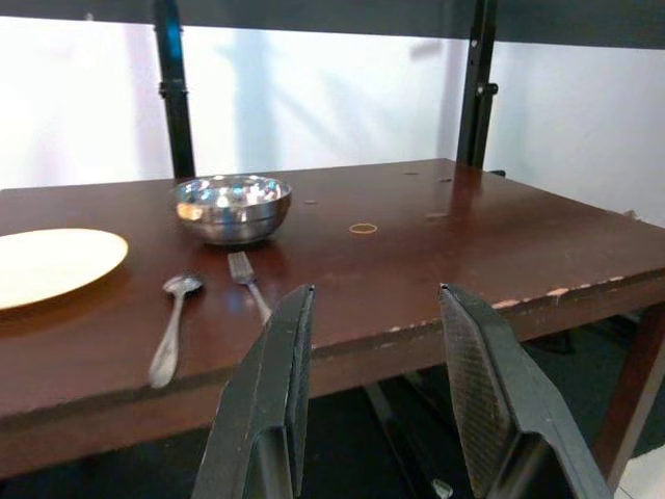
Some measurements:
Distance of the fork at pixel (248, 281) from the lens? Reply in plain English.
The fork at pixel (248, 281) appears at a camera distance of 44.8 centimetres.
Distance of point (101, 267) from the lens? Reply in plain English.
Point (101, 267) appears at a camera distance of 46.2 centimetres.
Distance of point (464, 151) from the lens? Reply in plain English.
Point (464, 151) appears at a camera distance of 121.8 centimetres.
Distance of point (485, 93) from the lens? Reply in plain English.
Point (485, 93) appears at a camera distance of 114.3 centimetres.
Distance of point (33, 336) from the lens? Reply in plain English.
Point (33, 336) appears at a camera distance of 35.9 centimetres.
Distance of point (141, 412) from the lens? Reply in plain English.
Point (141, 412) appears at a camera distance of 32.1 centimetres.
